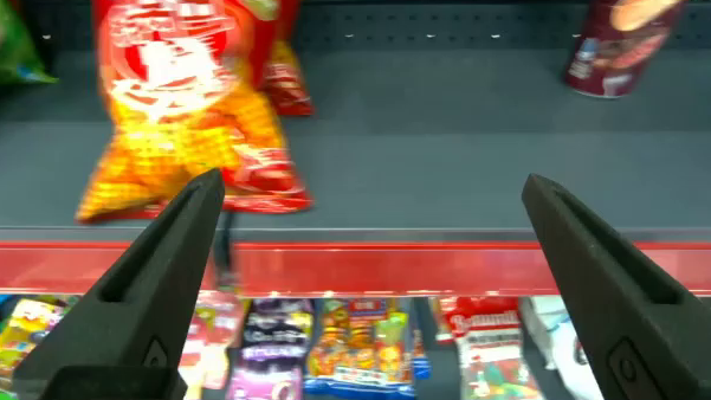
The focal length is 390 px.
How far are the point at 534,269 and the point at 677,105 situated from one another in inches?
8.82

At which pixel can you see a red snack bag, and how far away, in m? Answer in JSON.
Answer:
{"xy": [182, 101], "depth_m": 0.204}

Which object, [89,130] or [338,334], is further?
[338,334]

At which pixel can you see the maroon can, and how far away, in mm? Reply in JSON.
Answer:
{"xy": [613, 42], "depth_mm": 302}

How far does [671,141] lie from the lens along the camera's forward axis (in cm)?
29.5

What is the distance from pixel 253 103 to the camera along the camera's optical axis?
0.738ft

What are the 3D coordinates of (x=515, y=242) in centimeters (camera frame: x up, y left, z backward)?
(-2.4, -9.1, -22.7)

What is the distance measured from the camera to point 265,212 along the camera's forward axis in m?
0.23

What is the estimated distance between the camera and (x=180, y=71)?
0.21 metres

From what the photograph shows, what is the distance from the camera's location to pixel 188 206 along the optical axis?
105 mm

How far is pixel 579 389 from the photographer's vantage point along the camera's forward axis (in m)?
0.47

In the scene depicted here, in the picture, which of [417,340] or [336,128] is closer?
[336,128]

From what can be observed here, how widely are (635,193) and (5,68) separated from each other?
49.7 cm

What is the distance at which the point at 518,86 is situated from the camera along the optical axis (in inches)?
13.46

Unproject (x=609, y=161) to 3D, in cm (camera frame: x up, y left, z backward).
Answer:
(2.7, -17.7, -27.6)

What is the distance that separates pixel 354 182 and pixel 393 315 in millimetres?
311

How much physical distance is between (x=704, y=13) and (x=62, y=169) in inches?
22.87

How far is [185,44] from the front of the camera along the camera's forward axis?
211 millimetres

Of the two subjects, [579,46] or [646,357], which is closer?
[646,357]
